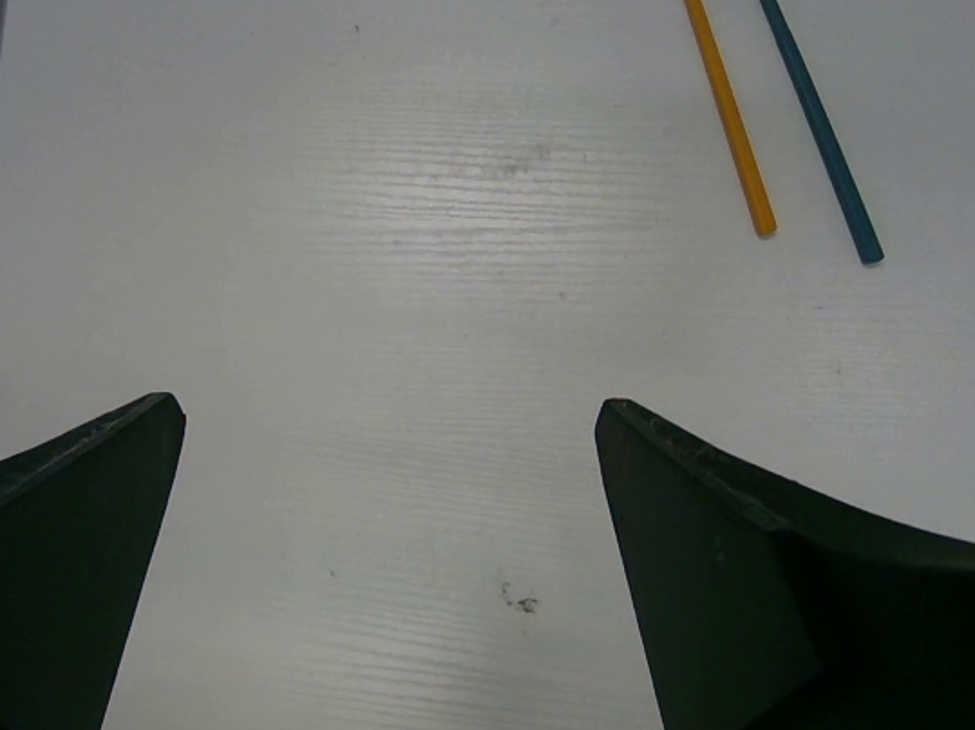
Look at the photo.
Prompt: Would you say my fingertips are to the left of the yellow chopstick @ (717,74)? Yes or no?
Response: Yes.

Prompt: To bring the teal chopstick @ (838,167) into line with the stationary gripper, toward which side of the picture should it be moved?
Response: Left.

